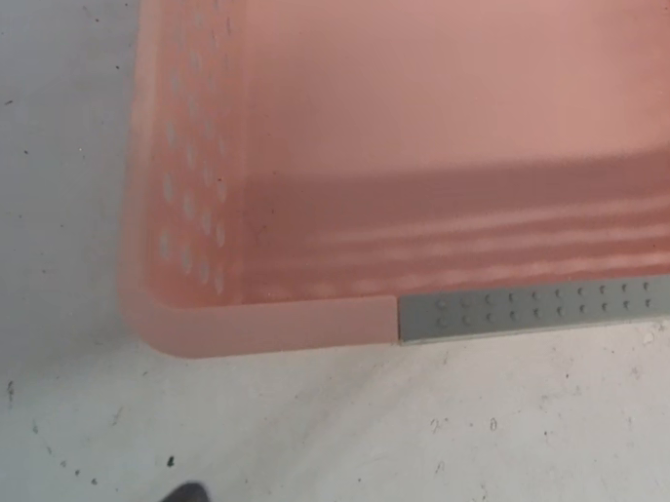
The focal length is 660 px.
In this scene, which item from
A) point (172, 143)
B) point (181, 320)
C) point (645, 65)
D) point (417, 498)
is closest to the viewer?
point (181, 320)

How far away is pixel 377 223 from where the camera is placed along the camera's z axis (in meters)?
0.264

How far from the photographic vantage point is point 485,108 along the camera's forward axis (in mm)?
270

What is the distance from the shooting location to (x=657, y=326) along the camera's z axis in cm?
24.6

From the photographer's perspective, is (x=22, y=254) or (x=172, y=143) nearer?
(x=172, y=143)

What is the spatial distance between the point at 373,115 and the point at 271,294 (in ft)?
0.247

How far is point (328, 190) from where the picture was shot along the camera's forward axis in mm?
268

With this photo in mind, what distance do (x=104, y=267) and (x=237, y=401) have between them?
6.5 cm

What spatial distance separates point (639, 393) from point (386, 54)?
16.6 centimetres

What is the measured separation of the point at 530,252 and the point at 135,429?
146 mm

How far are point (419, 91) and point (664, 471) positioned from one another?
17.0 centimetres

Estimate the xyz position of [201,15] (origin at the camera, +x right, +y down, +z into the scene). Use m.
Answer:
(-0.041, -0.074, 0.233)

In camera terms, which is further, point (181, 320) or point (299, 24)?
point (299, 24)

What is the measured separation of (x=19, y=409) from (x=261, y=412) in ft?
0.243

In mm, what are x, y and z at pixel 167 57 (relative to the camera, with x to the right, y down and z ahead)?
(-44, -51, 201)

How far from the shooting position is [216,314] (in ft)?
0.592

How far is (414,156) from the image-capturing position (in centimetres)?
26.8

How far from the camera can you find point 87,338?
266 millimetres

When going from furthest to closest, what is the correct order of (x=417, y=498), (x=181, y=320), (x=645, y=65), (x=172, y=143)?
(x=645, y=65) > (x=417, y=498) > (x=172, y=143) > (x=181, y=320)

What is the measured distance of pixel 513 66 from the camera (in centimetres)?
27.3

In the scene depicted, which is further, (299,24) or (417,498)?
(299,24)

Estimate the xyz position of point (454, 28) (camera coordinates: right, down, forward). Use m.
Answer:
(0.051, -0.091, 0.279)

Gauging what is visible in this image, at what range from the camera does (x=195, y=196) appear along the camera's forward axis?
22.5 cm
